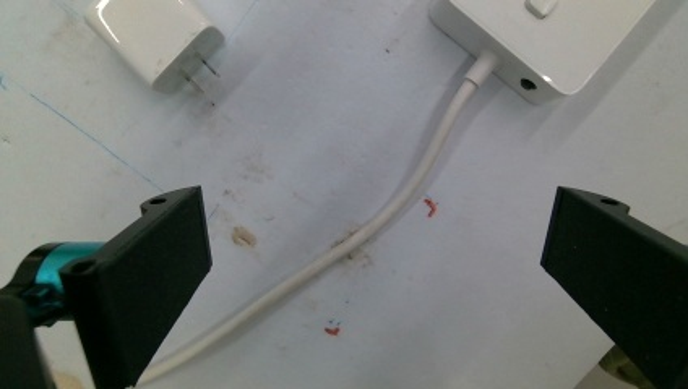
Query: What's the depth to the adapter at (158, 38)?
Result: 0.175 meters
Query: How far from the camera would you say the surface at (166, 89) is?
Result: 0.195 meters
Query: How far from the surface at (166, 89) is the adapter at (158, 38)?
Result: 0.029 meters
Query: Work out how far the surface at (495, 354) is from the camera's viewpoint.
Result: 0.217 meters
